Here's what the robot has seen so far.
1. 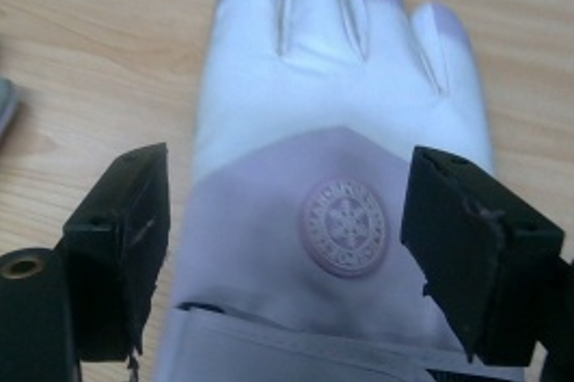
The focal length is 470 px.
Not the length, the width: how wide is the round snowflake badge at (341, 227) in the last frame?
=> 26 mm
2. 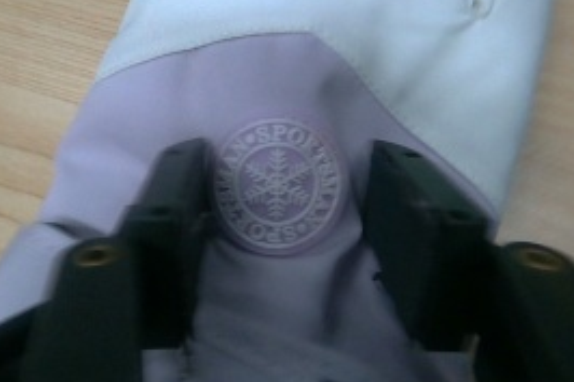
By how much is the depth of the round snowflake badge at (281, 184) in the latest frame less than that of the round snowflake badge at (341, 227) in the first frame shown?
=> 49 mm
